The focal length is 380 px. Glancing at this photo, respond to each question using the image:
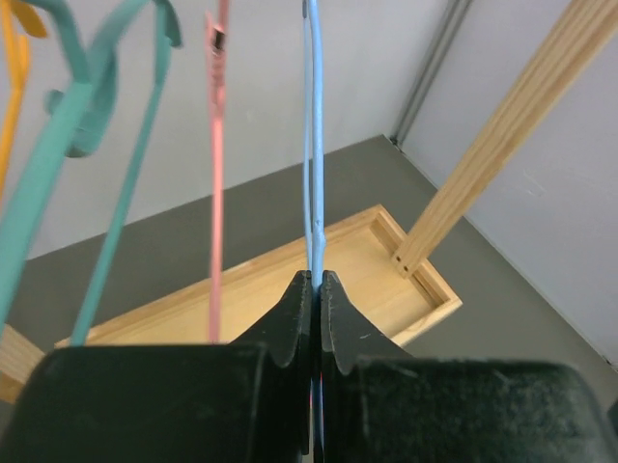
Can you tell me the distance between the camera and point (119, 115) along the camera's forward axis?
506 mm

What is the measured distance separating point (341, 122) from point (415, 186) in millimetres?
221

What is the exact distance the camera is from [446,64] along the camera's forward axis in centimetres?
78.7

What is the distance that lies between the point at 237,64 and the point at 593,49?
43.1 centimetres

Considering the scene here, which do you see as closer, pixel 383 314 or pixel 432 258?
pixel 383 314

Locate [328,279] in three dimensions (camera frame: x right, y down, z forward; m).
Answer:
(0.005, 0.017, 0.135)

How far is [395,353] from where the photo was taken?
0.250ft

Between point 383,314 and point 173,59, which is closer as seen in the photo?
point 173,59

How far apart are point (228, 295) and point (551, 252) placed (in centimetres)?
63.5

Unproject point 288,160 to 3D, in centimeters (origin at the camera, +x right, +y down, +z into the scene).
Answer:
(-5.5, -15.2, 80.3)

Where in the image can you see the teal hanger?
(87, 125)

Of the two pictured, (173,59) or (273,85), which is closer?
(173,59)

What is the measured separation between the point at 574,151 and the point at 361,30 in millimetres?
425

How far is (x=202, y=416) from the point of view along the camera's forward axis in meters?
0.030

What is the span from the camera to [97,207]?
60.4 cm

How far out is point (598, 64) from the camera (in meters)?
0.577

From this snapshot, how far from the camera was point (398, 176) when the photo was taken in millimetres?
866

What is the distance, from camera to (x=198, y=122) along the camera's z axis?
1.945 feet
